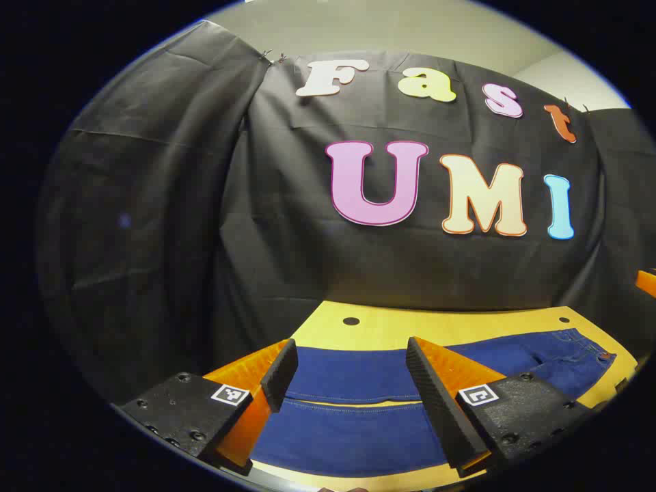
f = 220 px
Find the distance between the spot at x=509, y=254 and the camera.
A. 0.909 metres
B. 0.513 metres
B
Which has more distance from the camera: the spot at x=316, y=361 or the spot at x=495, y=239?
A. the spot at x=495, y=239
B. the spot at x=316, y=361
A
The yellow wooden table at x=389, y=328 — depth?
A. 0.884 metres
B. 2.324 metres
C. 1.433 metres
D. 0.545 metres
D
